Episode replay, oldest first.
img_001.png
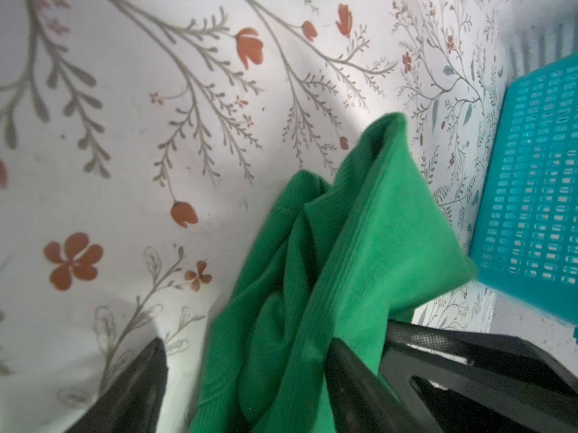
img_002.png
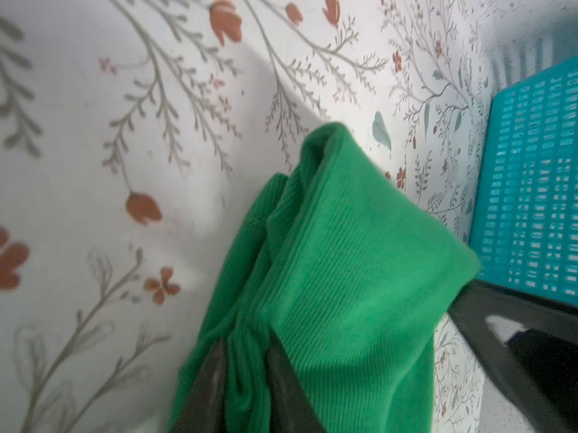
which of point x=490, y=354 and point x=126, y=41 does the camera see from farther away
point x=490, y=354
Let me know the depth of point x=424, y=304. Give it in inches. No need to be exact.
6
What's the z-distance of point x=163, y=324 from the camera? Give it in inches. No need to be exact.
3
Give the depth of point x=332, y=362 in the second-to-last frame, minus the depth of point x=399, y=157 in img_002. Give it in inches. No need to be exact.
-4
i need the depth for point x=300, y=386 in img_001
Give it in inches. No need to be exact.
3
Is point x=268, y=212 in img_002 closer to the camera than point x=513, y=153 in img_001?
yes
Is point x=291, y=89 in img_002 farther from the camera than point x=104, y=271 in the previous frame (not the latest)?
yes
